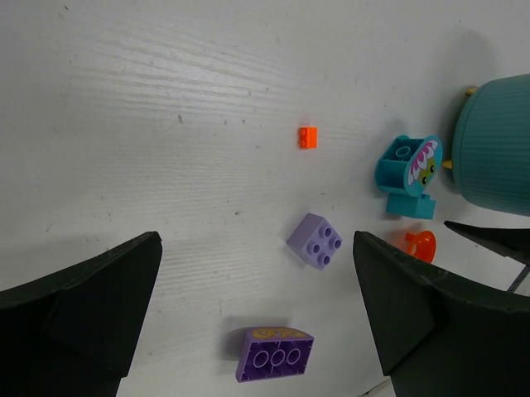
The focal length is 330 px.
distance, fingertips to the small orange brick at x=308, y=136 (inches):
5
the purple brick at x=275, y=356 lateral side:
right
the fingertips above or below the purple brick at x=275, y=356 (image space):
above
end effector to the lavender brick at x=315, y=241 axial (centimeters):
5
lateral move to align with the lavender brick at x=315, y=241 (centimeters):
4 to the right
